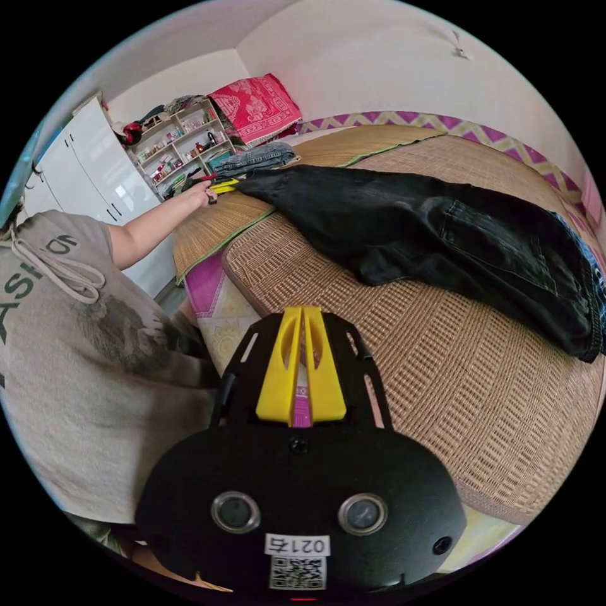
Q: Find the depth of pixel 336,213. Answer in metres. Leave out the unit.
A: 0.407
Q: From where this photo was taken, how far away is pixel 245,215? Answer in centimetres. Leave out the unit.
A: 60.4
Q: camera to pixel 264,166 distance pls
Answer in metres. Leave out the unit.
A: 0.865
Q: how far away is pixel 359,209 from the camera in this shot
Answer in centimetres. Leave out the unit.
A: 38.8
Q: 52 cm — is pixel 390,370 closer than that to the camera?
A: Yes.
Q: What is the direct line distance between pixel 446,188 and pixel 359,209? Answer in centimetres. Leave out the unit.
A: 28.2
